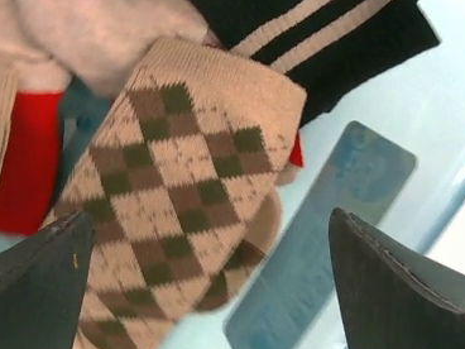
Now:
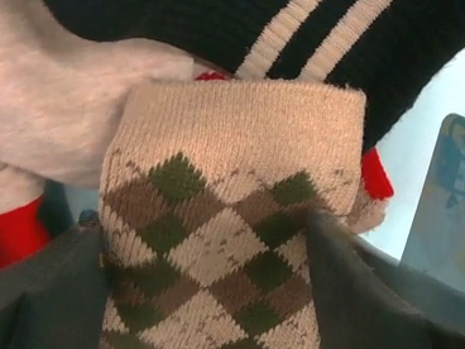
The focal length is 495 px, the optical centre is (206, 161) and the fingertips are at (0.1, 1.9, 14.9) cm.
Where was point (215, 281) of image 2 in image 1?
[174, 185]
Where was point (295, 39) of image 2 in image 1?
[274, 41]
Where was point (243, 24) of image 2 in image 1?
[246, 19]
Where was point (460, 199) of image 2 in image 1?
[346, 173]
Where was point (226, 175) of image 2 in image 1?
[208, 108]
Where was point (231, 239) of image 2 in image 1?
[196, 160]
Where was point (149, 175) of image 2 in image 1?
[161, 88]
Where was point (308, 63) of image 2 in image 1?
[278, 60]
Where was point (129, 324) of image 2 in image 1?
[107, 186]
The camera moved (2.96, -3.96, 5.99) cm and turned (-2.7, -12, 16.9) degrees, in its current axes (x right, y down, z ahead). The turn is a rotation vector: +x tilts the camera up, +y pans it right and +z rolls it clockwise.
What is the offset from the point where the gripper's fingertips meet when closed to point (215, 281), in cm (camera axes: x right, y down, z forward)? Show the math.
Same point in image 1: (174, 185)
Lens distortion: small
With the camera's turn undone = (174, 185) rotated by (2.7, 12, -16.9) degrees = (282, 155)
Shift in y = 155 - 281 = -126 px
Pixels from centre = 155 - 161 = -6 px
Depth = (focal length * move down - pixels from centre * move ahead) / shift = (495 * (-3.96) - (-6) * 5.99) / (-126) = (-1960.2 - (-35.94)) / (-126) = -1924.26 / (-126) = 15.3 cm
Right of the camera = (x - centre x) * depth / focal length = (215 - 206) * 15.3 / 495 = 0.3 cm
Down from the camera = (y - centre y) * depth / focal length = (281 - 161) * 15.3 / 495 = 3.7 cm
From the fingertips = (right, down, depth) - fingertips = (0.3, 3.7, 15.3) - (0.1, 1.9, 14.9) = (0.2, 1.8, 0.4) cm
Between the fingers? maybe
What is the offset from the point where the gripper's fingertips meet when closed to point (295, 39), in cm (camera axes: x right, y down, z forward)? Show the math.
Same point in image 1: (274, 41)
Lens distortion: small
With the camera's turn undone = (274, 41) rotated by (2.7, 12, -16.9) degrees = (340, -21)
Shift in y = -21 - 39 = -60 px
Pixels from centre = -21 - 161 = -182 px
Depth = (focal length * move down - pixels from centre * move ahead) / shift = (495 * (-3.96) - (-182) * 5.99) / (-60) = (-1960.2 - (-1090.18)) / (-60) = -870.02 / (-60) = 14.5 cm
Right of the camera = (x - centre x) * depth / focal length = (295 - 206) * 14.5 / 495 = 2.6 cm
Down from the camera = (y - centre y) * depth / focal length = (39 - 161) * 14.5 / 495 = -3.6 cm
From the fingertips = (right, down, depth) - fingertips = (2.6, -3.6, 14.5) - (0.1, 1.9, 14.9) = (2.5, -5.5, -0.4) cm
Between the fingers? no
